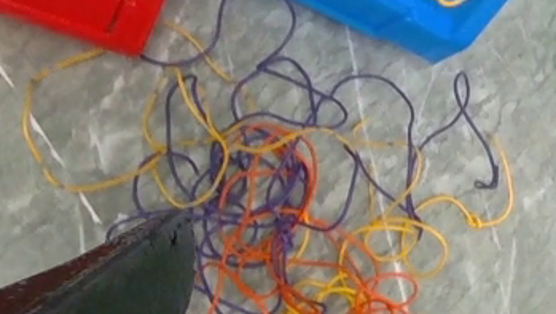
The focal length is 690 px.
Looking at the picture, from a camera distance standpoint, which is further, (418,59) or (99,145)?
(418,59)

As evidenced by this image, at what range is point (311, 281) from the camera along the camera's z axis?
36.5 centimetres

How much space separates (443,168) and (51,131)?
21.7cm

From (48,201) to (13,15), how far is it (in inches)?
3.19

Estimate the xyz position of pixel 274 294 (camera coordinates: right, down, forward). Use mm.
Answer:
(0, 70, 357)

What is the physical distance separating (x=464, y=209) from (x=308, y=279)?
111 mm

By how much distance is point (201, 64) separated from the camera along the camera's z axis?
1.198 feet

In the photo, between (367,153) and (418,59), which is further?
(418,59)

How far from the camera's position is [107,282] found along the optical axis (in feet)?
0.37

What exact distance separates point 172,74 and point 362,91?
0.11 m

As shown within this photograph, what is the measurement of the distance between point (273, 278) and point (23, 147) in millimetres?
130

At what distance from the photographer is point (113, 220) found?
33.5 centimetres

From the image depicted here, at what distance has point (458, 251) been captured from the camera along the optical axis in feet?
1.33

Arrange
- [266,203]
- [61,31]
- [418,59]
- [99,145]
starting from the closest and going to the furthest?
[61,31]
[99,145]
[266,203]
[418,59]

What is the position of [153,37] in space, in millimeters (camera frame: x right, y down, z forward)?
(-60, -59, 359)

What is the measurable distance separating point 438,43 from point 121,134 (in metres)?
0.17

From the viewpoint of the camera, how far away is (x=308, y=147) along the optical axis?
38.0 cm

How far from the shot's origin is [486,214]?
1.376 feet

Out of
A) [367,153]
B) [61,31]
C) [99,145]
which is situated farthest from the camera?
[367,153]

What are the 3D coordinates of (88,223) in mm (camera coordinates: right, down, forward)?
(-83, 30, 332)

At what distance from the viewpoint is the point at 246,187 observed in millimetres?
361

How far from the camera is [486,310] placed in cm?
40.6

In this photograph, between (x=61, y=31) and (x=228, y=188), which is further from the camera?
(x=228, y=188)
